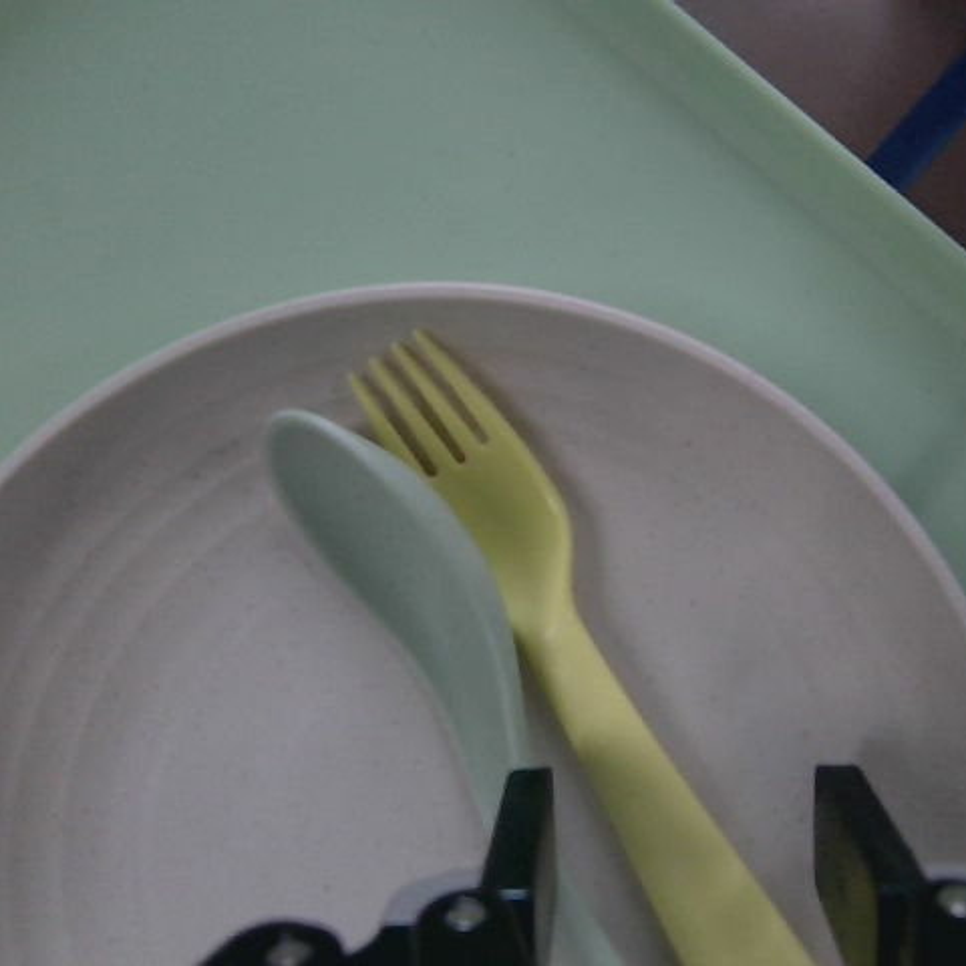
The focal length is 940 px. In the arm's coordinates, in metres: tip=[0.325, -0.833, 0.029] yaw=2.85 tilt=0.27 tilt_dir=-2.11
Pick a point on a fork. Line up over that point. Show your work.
Fork: pixel (719, 916)
Where the gripper would land: (674, 810)
Gap right in the picture ~ 0.007 m
Gap up in the picture ~ -0.018 m
Picture right, in the arm's axes = (cos(yaw), sin(yaw)) = (cos(2.85), sin(2.85)) = (-0.958, 0.287)
Picture up, in the arm's axes = (-sin(yaw), cos(yaw)) = (-0.287, -0.958)
Move = gap right * picture right + gap up * picture up = 0.007 * (-0.958, 0.287) + (-0.018) * (-0.287, -0.958) = (-0.002, 0.019) m
New position = tip + move = (0.325, -0.833) + (-0.002, 0.019) = (0.323, -0.814) m
Length of the move = sqrt((-0.002)**2 + 0.019**2) = 0.019 m
Lined up already (within 0.02 m)? 0.019 < 0.02, so yes
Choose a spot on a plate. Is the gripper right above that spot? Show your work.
Plate: pixel (210, 753)
Where the gripper would land: (674, 810)
Gap right in the picture ~ -0.089 m
Gap up in the picture ~ 0.011 m
Picture right, in the arm's axes = (cos(yaw), sin(yaw)) = (cos(2.85), sin(2.85)) = (-0.958, 0.287)
Picture up, in the arm's axes = (-sin(yaw), cos(yaw)) = (-0.287, -0.958)
Move = gap right * picture right + gap up * picture up = -0.089 * (-0.958, 0.287) + 0.011 * (-0.287, -0.958) = (0.082, -0.036) m
New position = tip + move = (0.325, -0.833) + (0.082, -0.036) = (0.407, -0.869) m
Length of the move = sqrt(0.082**2 + (-0.036)**2) = 0.090 m
Lined up (within 0.02 m)? 0.090 >= 0.02, so no
